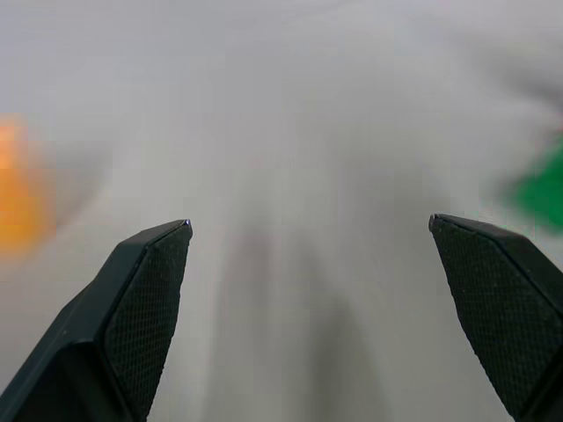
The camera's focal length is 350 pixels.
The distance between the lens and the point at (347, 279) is 0.148 m.
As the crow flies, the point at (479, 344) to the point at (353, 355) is 0.057 m.
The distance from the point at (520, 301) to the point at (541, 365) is 0.011 m.
